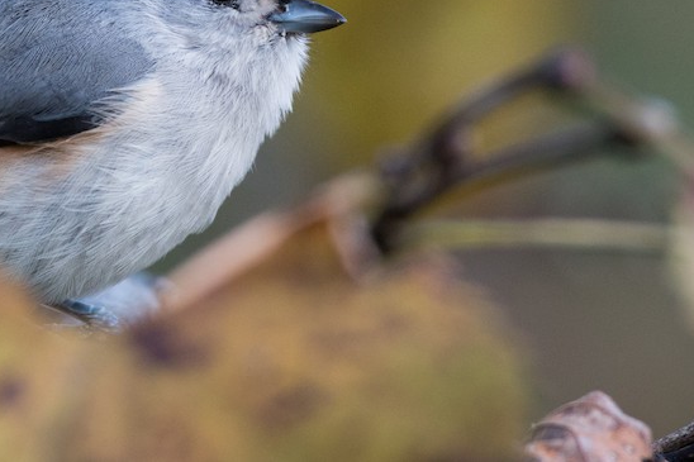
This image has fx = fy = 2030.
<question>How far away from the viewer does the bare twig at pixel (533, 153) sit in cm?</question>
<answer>29.4 cm.</answer>
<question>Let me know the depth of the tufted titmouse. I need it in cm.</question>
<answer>30.3 cm.</answer>
